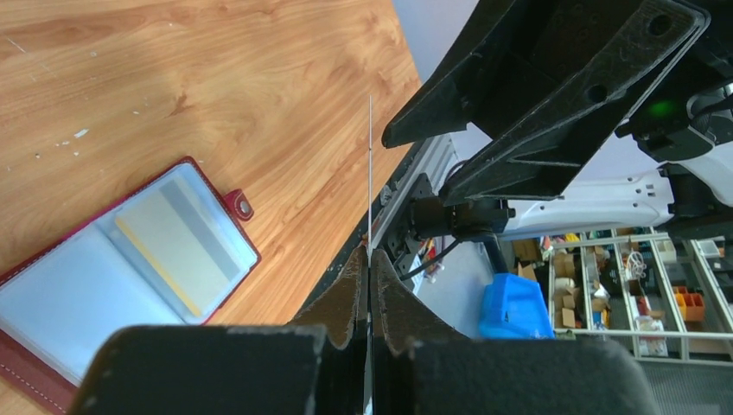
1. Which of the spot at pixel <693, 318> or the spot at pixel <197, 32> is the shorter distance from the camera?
The spot at pixel <197, 32>
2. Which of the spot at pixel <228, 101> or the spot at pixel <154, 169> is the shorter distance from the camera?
The spot at pixel <154, 169>
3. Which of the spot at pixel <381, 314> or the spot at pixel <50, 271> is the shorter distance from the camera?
The spot at pixel <381, 314>
